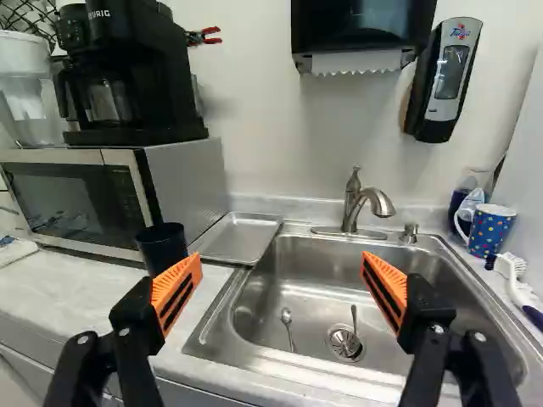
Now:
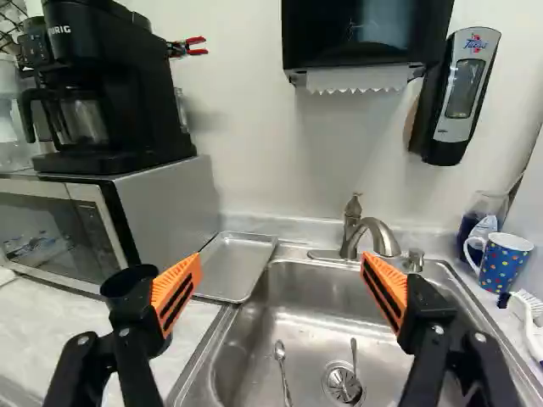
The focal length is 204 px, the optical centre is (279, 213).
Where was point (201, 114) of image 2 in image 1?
[213, 100]
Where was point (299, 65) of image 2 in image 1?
[307, 48]
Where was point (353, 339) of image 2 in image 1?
[353, 306]
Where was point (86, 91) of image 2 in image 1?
[115, 73]
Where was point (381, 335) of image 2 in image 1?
hidden
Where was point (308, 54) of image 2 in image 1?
[314, 39]
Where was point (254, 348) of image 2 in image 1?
[263, 313]
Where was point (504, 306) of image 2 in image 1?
[491, 268]
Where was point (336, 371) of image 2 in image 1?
[338, 332]
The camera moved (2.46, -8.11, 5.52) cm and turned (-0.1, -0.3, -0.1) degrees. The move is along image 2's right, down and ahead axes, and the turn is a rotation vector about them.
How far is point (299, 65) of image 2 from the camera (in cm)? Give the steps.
Same point in image 1: (307, 48)
Lens distortion: small
Without the rotation = (307, 48) rotated by (0.1, 0.3, 0.1) degrees = (308, 47)
Parallax in y = 47 - 65 = -18 px
Pixels from centre = 47 - 213 = -166 px
Depth = (focal length * move down - pixels from centre * move ahead) / parallax = (204 * (-8.11) - (-166) * 5.52) / (-18) = (-1654.44 - (-916.32)) / (-18) = -738.12 / (-18) = 41.0 cm
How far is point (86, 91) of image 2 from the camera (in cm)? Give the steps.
Same point in image 1: (115, 73)
Lens distortion: too large to triangulate
Estimated depth: about 45.4 cm
